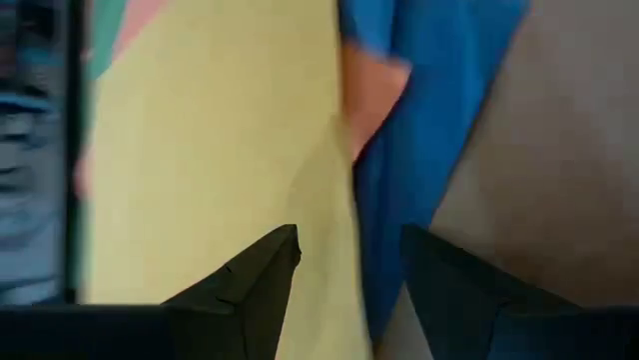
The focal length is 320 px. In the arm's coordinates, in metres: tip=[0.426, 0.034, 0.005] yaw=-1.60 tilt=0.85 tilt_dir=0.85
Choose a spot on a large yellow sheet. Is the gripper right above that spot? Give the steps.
Large yellow sheet: at (223, 164)
Spot straight below the gripper: (370, 238)
Offset right in the picture: about -0.087 m
Offset up in the picture: about 0.038 m
Picture right, in the arm's axes = (cos(yaw), sin(yaw)) = (cos(-1.60), sin(-1.60)) = (-0.029, -1.000)
Picture up, in the arm's axes = (-sin(yaw), cos(yaw)) = (1.000, -0.029)
Move = offset right * picture right + offset up * picture up = -0.087 * (-0.029, -1.000) + 0.038 * (1.000, -0.029) = (0.041, 0.086) m
New position = tip + move = (0.426, 0.034) + (0.041, 0.086) = (0.467, 0.120) m
Distance to move = sqrt(0.041^2 + 0.086^2) = 0.095 m
Lined up (within 0.02 m)? 0.095 >= 0.02, so no
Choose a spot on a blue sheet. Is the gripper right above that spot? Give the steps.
Blue sheet: at (449, 35)
Spot straight below the gripper: (370, 238)
Offset right in the picture: about 0.033 m
Offset up in the picture: about 0.065 m
Picture right, in the arm's axes = (cos(yaw), sin(yaw)) = (cos(-1.60), sin(-1.60)) = (-0.029, -1.000)
Picture up, in the arm's axes = (-sin(yaw), cos(yaw)) = (1.000, -0.029)
Move = offset right * picture right + offset up * picture up = 0.033 * (-0.029, -1.000) + 0.065 * (1.000, -0.029) = (0.064, -0.035) m
New position = tip + move = (0.426, 0.034) + (0.064, -0.035) = (0.490, -0.001) m
Distance to move = sqrt(0.064^2 + (-0.035)^2) = 0.073 m
Lined up (within 0.02 m)? 0.073 >= 0.02, so no
